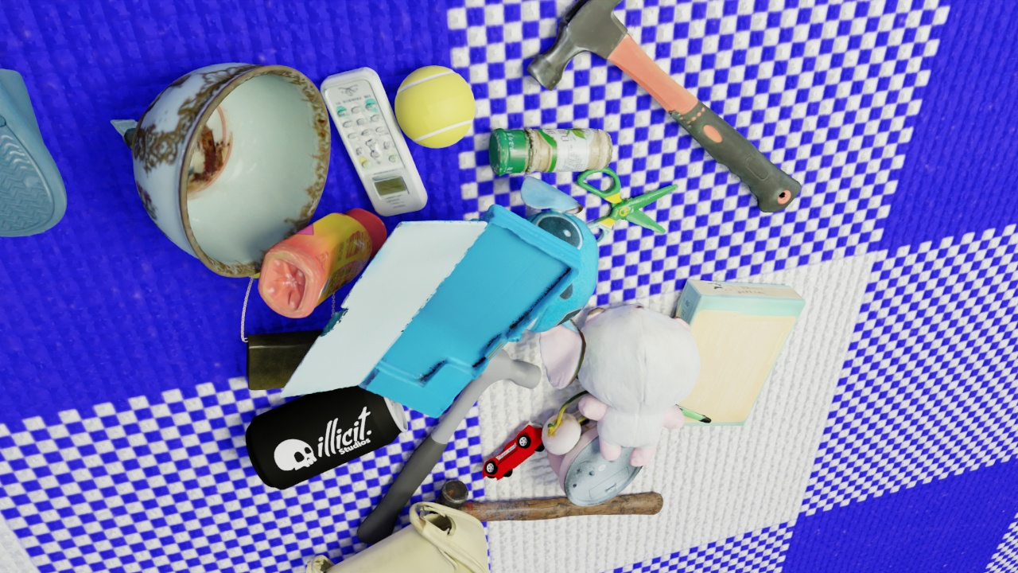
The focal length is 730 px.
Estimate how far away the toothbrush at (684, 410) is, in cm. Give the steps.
Edges: (569, 398), (710, 419)
True size across the view ≈ 16.6 cm
Size in the image = √((710 − 569)² + (419 − 398)²) = 143 px
Depth = focal length × true size / size in the image = 730 × 16.6 / 143 = 84.7 cm
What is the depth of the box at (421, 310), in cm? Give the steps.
Edges: (282, 395), (520, 216)
True size across the view ≈ 25.5 cm
Size in the image = √((520 − 282)² + (395 − 216)²) = 298 px
Depth = focal length × true size / size in the image = 730 × 25.5 / 298 = 62.5 cm
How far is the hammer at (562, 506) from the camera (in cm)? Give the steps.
Edges: (437, 499), (658, 512)
True size across the view ≈ 29.1 cm
Size in the image = √((658 − 437)² + (512 − 499)²) = 221 px
Depth = focal length × true size / size in the image = 730 × 29.1 / 221 = 96.1 cm
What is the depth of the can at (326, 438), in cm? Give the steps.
Edges: (252, 467), (398, 403)
True size across the view ≈ 16.2 cm
Size in the image = √((398 − 252)² + (467 − 403)²) = 159 px
Depth = focal length × true size / size in the image = 730 × 16.2 / 159 = 74.4 cm
